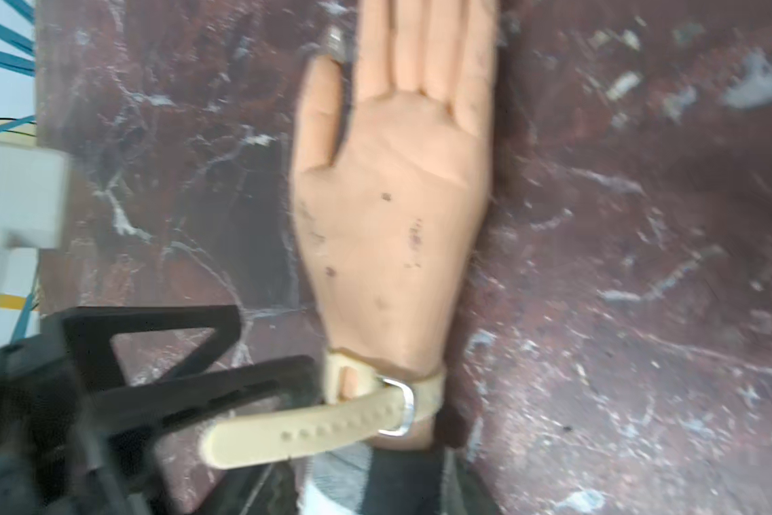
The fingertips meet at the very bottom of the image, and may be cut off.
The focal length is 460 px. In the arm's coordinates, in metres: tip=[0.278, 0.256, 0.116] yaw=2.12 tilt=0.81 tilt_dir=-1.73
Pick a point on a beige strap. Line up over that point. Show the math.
Beige strap: at (305, 431)
Spot straight below the gripper: (541, 371)
Gap right in the image ≈ -0.045 m
Gap up in the image ≈ -0.009 m
Image right, in the arm's axes = (cos(yaw), sin(yaw)) = (cos(2.12), sin(2.12)) = (-0.522, 0.853)
Image up, in the arm's axes = (-sin(yaw), cos(yaw)) = (-0.853, -0.522)
Move = gap right × image right + gap up × image up = -0.045 × (-0.522, 0.853) + (-0.009) × (-0.853, -0.522) = (0.031, -0.034) m
Target = tip + move = (0.278, 0.256) + (0.031, -0.034) = (0.309, 0.222) m
Distance to move = √(0.031² + (-0.034)²) = 0.046 m
Already lined up (within 0.02 m)? 0.046 ≥ 0.02, so no
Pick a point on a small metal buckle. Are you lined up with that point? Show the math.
Small metal buckle: at (409, 395)
Spot straight below the gripper: (541, 371)
Gap right in the image ≈ -0.034 m
Gap up in the image ≈ -0.006 m
Image right, in the arm's axes = (cos(yaw), sin(yaw)) = (cos(2.12), sin(2.12)) = (-0.522, 0.853)
Image up, in the arm's axes = (-sin(yaw), cos(yaw)) = (-0.853, -0.522)
Move = gap right × image right + gap up × image up = -0.034 × (-0.522, 0.853) + (-0.006) × (-0.853, -0.522) = (0.023, -0.026) m
Target = tip + move = (0.278, 0.256) + (0.023, -0.026) = (0.301, 0.230) m
Distance to move = √(0.023² + (-0.026)²) = 0.035 m
Lined up (within 0.02 m)? 0.035 ≥ 0.02, so no
